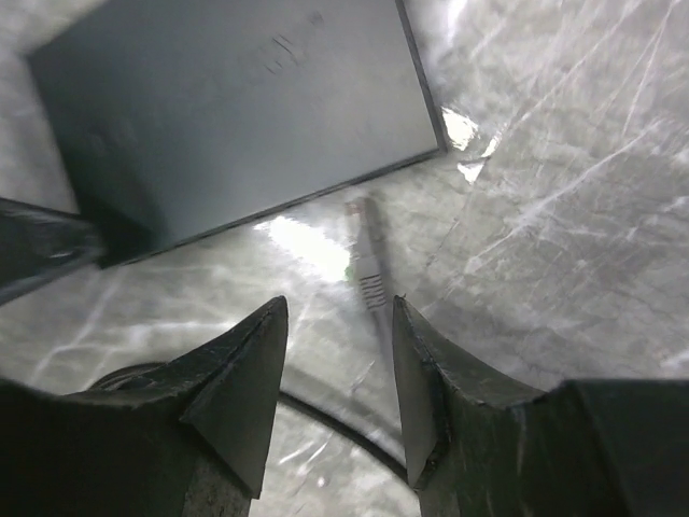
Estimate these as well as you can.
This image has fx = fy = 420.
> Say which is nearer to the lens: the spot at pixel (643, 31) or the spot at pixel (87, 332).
The spot at pixel (643, 31).
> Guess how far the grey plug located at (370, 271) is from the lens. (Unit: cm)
Roughly 17.5 centimetres.
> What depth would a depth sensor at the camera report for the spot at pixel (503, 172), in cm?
Roughly 15.2 centimetres.
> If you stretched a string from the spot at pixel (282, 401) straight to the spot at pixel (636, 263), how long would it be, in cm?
Roughly 15.6 centimetres.
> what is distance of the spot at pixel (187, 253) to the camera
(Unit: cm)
Roughly 20.3 centimetres.
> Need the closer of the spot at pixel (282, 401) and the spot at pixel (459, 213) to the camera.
The spot at pixel (459, 213).
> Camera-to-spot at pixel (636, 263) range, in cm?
Roughly 14.3 centimetres.
